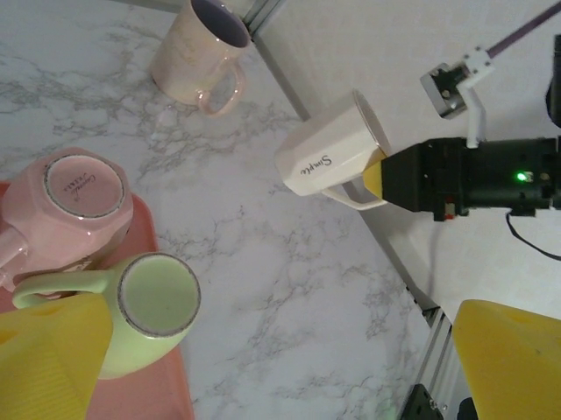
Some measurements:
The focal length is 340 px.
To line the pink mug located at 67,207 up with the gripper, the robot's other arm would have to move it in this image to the right.
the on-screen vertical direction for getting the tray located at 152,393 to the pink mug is up
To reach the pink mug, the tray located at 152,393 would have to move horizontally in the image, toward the left.
